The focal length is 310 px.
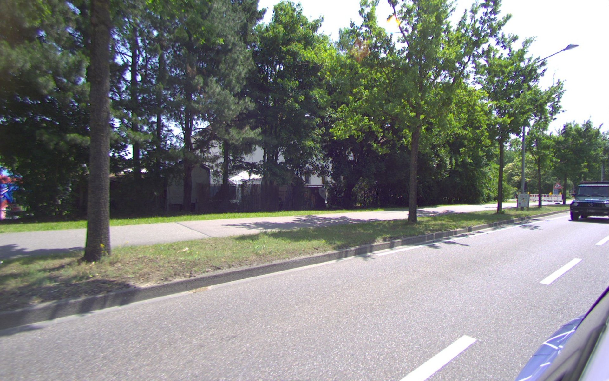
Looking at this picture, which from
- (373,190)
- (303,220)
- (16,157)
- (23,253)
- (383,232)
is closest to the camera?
(23,253)

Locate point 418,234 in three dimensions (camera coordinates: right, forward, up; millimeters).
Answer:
(3457, 9239, -1331)

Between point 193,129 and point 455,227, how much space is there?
51.2 ft

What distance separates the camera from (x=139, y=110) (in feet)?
44.5

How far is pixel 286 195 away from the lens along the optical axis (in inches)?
953

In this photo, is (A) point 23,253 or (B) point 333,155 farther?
(B) point 333,155

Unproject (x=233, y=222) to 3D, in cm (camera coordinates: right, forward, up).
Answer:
(-222, 1041, -114)

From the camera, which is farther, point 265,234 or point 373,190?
point 373,190

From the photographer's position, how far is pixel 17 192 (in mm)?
13913

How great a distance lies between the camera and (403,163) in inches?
841

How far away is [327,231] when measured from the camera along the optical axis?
934 cm

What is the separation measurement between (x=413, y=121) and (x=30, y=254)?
33.9 ft

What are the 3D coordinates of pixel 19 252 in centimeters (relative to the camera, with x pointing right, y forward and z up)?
(-527, 592, -119)

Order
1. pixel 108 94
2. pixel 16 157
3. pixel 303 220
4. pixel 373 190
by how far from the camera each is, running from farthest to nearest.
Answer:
pixel 373 190, pixel 16 157, pixel 303 220, pixel 108 94

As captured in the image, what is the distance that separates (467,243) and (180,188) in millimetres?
17982

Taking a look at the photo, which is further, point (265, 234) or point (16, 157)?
point (16, 157)

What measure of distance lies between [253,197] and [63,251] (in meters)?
15.5

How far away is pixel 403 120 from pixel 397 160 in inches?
403

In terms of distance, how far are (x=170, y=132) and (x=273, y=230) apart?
11540 millimetres

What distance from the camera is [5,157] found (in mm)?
13952

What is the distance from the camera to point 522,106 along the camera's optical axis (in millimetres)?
14696

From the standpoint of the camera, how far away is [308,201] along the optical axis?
24779 millimetres

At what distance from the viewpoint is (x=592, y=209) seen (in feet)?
52.5
